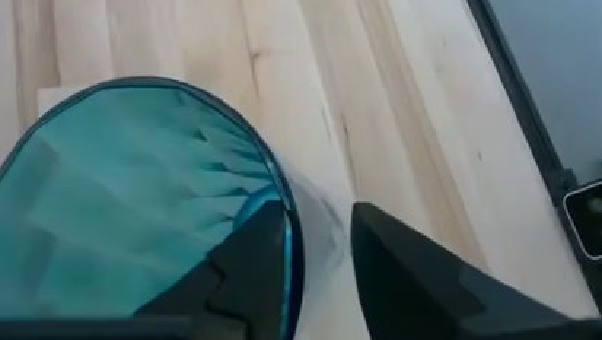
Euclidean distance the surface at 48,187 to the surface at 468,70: 312 millimetres
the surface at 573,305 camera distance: 310 millimetres
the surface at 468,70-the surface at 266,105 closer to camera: the surface at 266,105
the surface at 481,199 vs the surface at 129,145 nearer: the surface at 129,145
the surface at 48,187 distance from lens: 118 millimetres
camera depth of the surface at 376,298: 85 millimetres
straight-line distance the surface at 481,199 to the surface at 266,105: 155 millimetres
